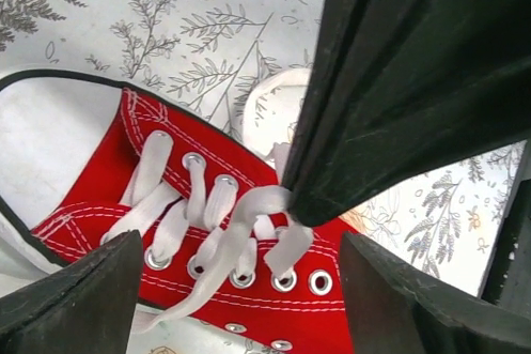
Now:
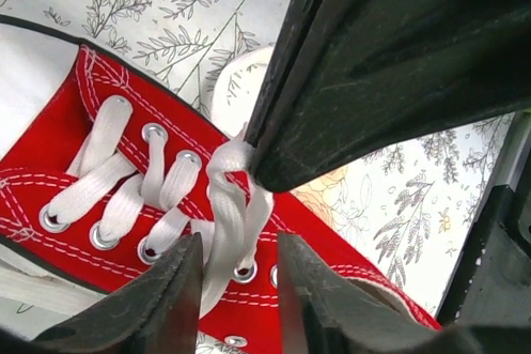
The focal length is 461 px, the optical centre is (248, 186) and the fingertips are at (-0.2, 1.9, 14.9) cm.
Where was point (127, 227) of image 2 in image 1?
[176, 248]
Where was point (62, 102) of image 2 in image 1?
[112, 140]
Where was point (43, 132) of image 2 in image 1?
[98, 168]
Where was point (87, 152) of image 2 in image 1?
[136, 183]
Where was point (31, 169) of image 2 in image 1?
[90, 203]
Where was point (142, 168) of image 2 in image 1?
[186, 194]
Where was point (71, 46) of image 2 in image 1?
[115, 90]
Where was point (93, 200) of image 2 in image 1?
[146, 226]
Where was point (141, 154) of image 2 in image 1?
[184, 181]
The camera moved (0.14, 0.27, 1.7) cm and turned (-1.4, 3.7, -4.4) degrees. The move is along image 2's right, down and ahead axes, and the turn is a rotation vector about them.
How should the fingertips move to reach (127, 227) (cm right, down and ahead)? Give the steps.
In image 1: (176, 248)
Lens distortion: small, but the shift is too small to rely on once the turn is undone
Estimated depth ~ 15.0 cm
Right of the camera = (x - centre x) * depth / focal length = (127 - 248) * 15.0 / 461 = -3.9 cm
Down from the camera = (y - centre y) * depth / focal length = (227 - 186) * 15.0 / 461 = 1.3 cm
Offset = (right, down, depth) - fingertips = (-3.9, 1.3, 15.0) - (-0.2, 1.9, 14.9) = (-3.7, -0.6, 0.1) cm
Would the fingertips close on that exact spot? maybe
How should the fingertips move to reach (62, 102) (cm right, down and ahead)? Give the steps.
In image 1: (112, 140)
Lens distortion: small
With the camera's turn undone = (112, 140) rotated by (1.4, -3.7, 4.4) degrees = (83, 116)
Parallax in x = 83 - 62 = 21 px
Pixels from centre = 83 - 248 = -165 px
Depth = (focal length * move right - pixels from centre * move ahead) / parallax = (461 * 0.14 - (-165) * 1.7) / 21 = (64.54 - (-280.5)) / 21 = 345.04 / 21 = 16.4 cm
Right of the camera = (x - centre x) * depth / focal length = (62 - 248) * 16.4 / 461 = -6.6 cm
Down from the camera = (y - centre y) * depth / focal length = (102 - 186) * 16.4 / 461 = -3.0 cm
Offset = (right, down, depth) - fingertips = (-6.6, -3.0, 16.4) - (-0.2, 1.9, 14.9) = (-6.4, -4.9, 1.5) cm
Would the fingertips close on that exact spot? no
